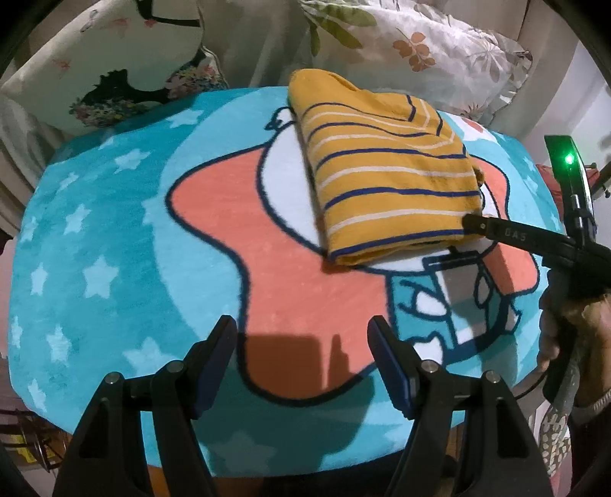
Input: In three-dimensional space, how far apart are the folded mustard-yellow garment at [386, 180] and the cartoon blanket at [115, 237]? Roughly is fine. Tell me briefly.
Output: approx 28 cm
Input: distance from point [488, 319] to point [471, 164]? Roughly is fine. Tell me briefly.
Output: ~17 cm
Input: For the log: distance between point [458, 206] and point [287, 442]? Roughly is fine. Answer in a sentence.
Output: That's roughly 26 cm.
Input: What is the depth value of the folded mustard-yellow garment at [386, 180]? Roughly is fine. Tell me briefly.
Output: Depth: 18 cm.
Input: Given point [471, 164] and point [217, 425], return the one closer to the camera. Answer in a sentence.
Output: Point [217, 425] is nearer the lens.
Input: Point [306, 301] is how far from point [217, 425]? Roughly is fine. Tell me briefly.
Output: 13 cm
